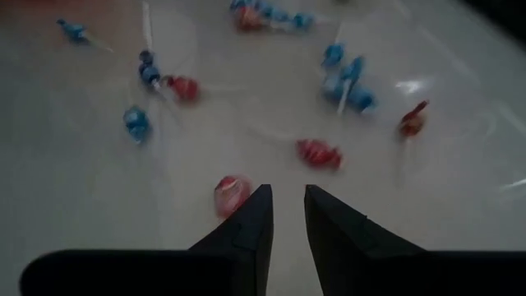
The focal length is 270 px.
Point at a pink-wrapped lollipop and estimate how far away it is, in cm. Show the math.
Location: (232, 195)
Endpoints: (215, 208), (245, 178)
Apparent size = sqrt((245 - 215)^2 + (208 - 178)^2) = 42 px
Real size ≈ 3.0 cm
Depth = focal length * real size / apparent size = 270 * 3.0 / 42 = 19.3 cm
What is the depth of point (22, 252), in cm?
18.5
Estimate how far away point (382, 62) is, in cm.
31.1
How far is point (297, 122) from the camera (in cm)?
25.7
